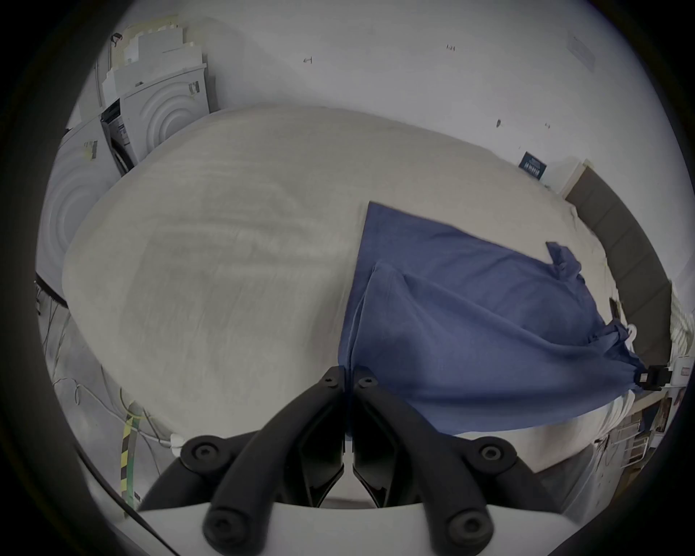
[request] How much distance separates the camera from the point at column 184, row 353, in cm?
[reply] 16.9 cm.
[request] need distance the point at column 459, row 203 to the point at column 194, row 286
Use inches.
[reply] 19.0 in.
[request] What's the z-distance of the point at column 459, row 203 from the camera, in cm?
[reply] 37.0 cm.
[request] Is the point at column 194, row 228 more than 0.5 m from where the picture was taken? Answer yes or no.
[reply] No.
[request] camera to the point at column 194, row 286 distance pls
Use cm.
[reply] 21.2 cm.
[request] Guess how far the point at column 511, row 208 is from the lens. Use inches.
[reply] 16.5 in.
